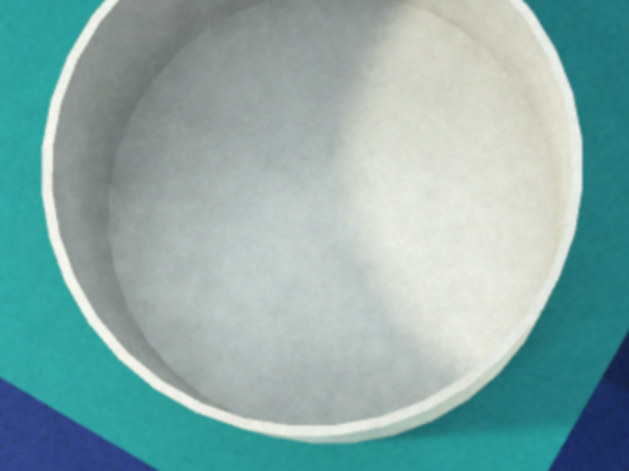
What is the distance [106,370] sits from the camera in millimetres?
803

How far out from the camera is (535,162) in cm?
79.8

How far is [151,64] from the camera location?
2.617ft

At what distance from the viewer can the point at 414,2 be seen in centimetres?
80.5
